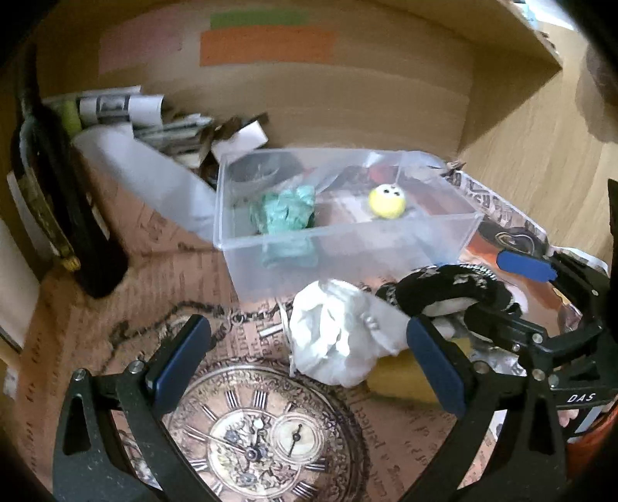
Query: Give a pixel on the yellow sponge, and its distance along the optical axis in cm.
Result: (402, 378), 12cm
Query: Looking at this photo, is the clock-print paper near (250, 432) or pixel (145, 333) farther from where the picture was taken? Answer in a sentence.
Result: Pixel (145, 333) sits farther back.
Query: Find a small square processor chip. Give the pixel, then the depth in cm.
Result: I can't tell, because I don't see any small square processor chip.
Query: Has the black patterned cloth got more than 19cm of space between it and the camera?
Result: no
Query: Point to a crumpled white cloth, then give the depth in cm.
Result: (336, 332), 11cm
